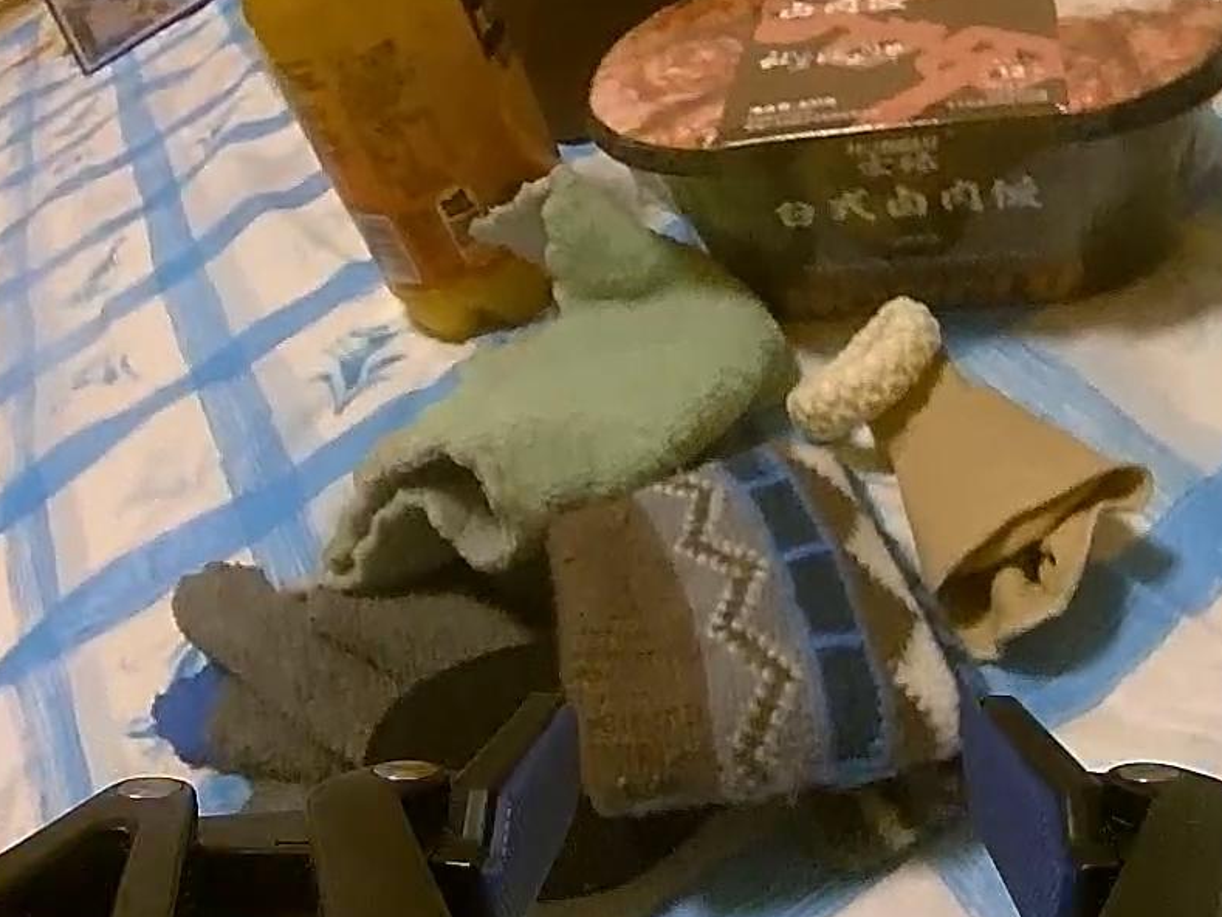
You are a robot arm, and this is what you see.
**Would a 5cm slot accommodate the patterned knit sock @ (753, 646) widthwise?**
No.

